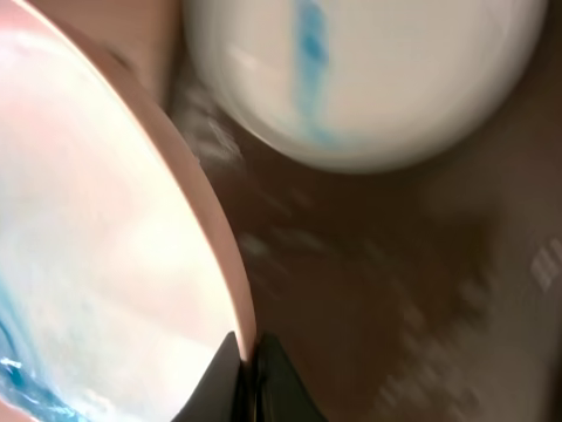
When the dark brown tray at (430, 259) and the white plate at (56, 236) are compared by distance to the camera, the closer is the white plate.
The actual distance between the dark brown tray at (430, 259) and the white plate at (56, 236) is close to 8.5 inches.
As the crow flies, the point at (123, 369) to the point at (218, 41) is 9.0 inches.
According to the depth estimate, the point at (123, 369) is 5.2 inches from the camera.
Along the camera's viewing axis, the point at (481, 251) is 9.7 inches out.
